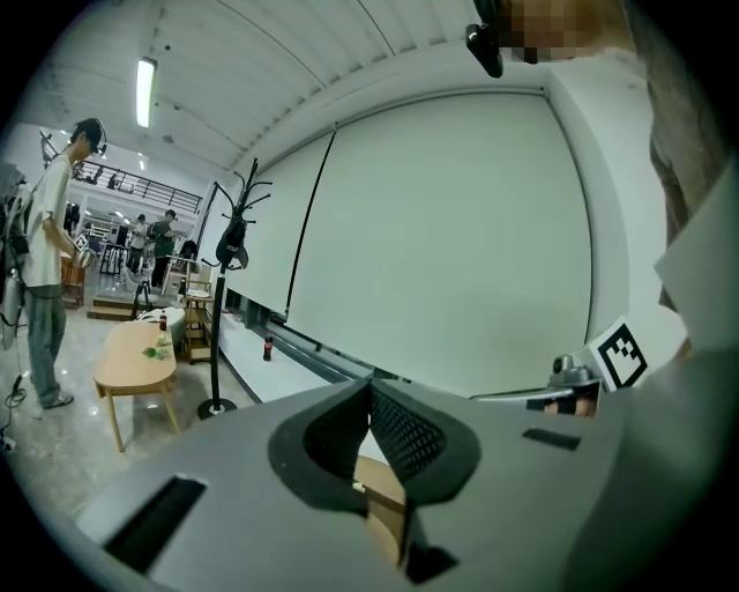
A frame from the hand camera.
Taking the point at (473, 350) as the closer one, how much farther is the point at (268, 378)?
15.3 inches.
Is the point at (470, 390) out past 50 inches from the camera?
No.
What's the depth of the point at (492, 162) in this frame?
25.8 inches.
distance the point at (492, 162) and the point at (470, 390)
43.8 inches.
Which object has the greater depth, the point at (337, 242) or the point at (233, 382)?
The point at (233, 382).
How far are the point at (388, 142) and the point at (268, 378) from each other?
72.2 inches.
Compute the depth of the point at (388, 142) in camera coordinates.
38.5 inches.
